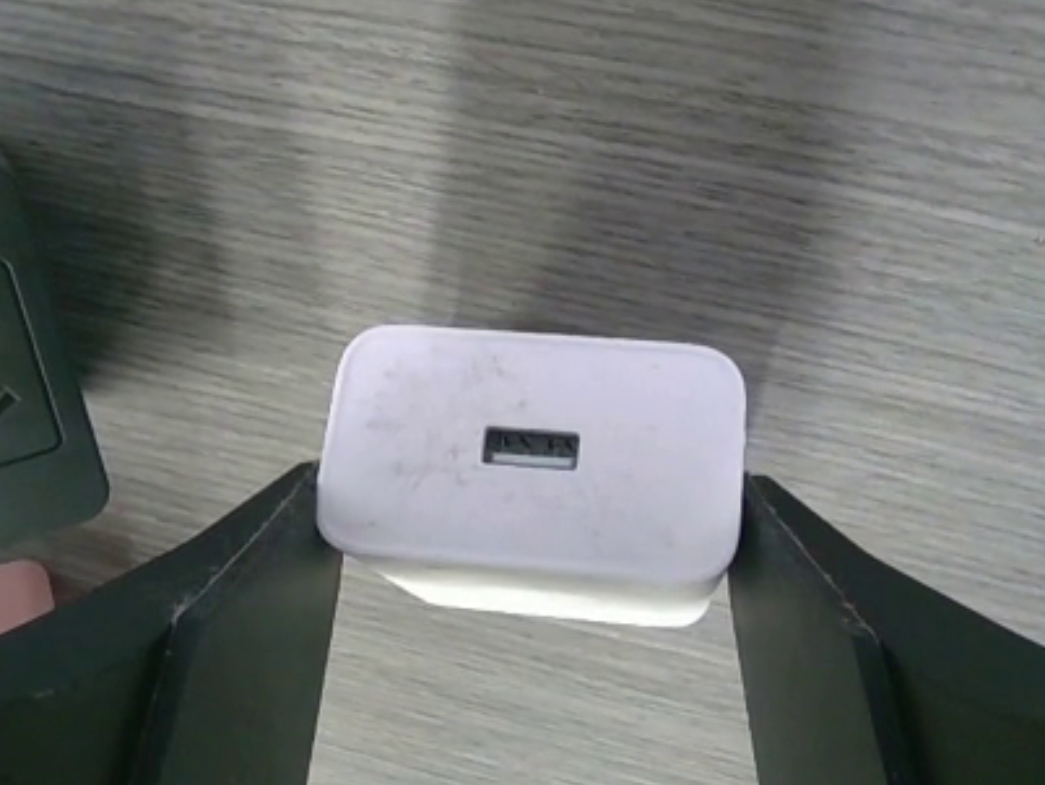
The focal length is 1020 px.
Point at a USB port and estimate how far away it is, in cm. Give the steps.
Pixel: (528, 448)
Endpoints: (485, 445), (578, 452)
Span in pixels = sqrt((578 - 485)^2 + (452 - 445)^2) = 93 px
Physical span: about 1.3 cm
Distance = focal length * physical span / span in pixels = 1020 * 1.3 / 93 = 14.3 cm
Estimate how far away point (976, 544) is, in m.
0.187
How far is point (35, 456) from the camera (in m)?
0.157
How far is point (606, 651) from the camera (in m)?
0.213
